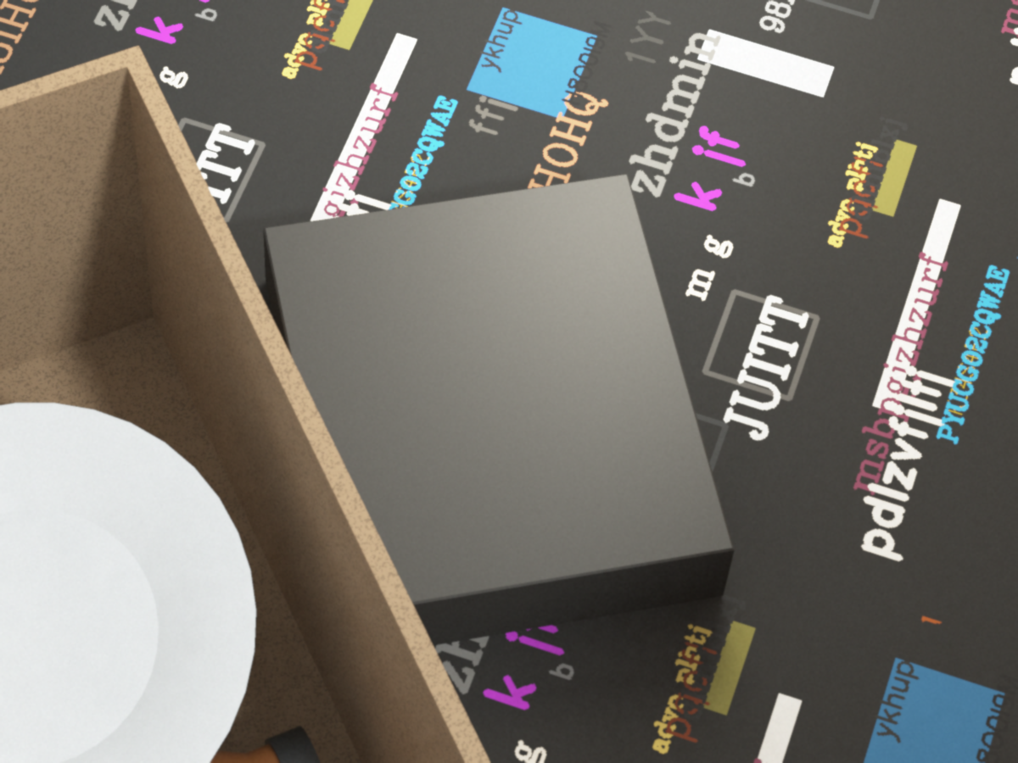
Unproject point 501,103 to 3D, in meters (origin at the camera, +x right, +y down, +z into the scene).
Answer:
(-0.003, -0.118, 1.245)

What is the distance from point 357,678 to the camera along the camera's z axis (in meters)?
1.029

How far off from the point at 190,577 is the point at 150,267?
6.93 inches

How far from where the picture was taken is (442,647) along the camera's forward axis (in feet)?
3.648

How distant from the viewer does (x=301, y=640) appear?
1107 millimetres

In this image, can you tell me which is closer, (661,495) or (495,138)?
(661,495)

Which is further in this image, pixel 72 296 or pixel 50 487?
pixel 72 296

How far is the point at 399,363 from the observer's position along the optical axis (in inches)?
44.47

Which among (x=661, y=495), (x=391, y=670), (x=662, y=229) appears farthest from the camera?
(x=662, y=229)

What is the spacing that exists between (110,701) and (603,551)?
19.8 centimetres

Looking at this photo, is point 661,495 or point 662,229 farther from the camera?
point 662,229

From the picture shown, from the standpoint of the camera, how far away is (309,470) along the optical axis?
97.8 cm

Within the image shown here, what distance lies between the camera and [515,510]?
3.605ft

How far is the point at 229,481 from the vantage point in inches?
44.92

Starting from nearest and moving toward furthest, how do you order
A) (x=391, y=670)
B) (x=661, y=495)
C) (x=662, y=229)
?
(x=391, y=670) < (x=661, y=495) < (x=662, y=229)

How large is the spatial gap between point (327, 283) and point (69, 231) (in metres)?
0.106

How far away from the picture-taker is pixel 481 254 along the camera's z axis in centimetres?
115.7

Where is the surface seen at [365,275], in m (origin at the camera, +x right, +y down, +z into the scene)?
(-0.057, -0.042, 1.150)

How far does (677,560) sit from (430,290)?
150 millimetres

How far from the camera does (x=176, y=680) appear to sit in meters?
1.000

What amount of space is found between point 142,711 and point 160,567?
0.051 metres

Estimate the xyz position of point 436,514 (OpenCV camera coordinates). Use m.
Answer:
(-0.027, 0.050, 1.096)

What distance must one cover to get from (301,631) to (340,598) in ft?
0.342
